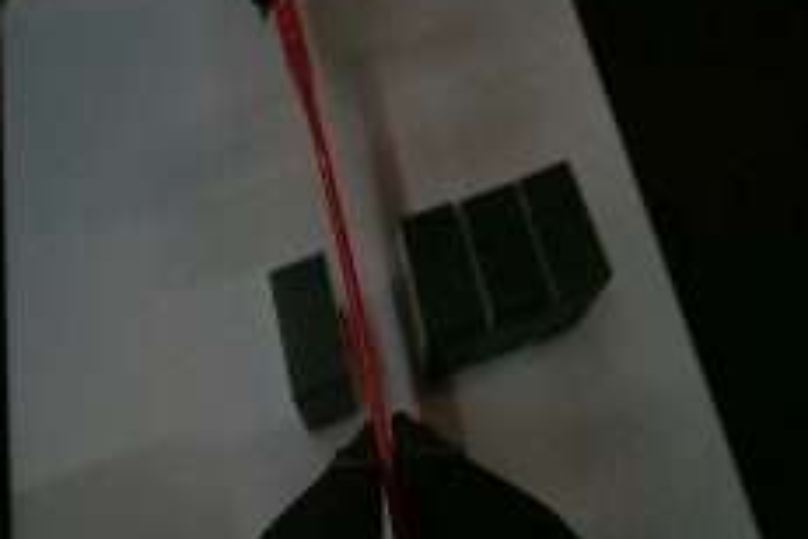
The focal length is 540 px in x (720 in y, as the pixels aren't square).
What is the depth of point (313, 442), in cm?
20.4
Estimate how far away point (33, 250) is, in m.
0.236
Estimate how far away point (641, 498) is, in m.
0.191
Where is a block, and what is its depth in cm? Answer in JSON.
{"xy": [316, 351], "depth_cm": 17.7}
